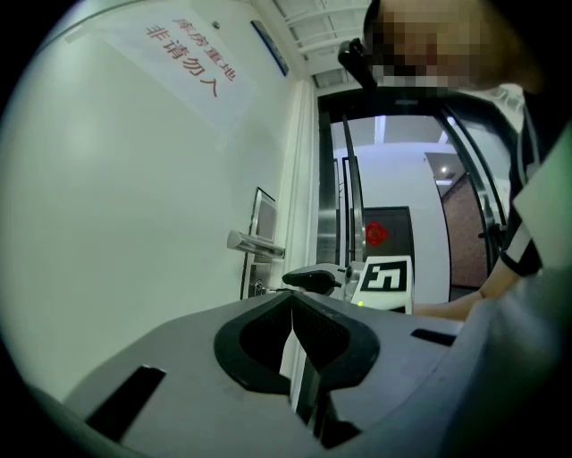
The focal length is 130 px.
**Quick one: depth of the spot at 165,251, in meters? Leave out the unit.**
0.12

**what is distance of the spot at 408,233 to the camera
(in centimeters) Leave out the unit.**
348

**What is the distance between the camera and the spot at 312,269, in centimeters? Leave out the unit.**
23

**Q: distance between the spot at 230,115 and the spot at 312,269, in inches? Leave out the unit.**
13

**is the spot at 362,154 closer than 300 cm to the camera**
Nope.

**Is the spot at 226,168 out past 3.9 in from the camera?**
Yep.

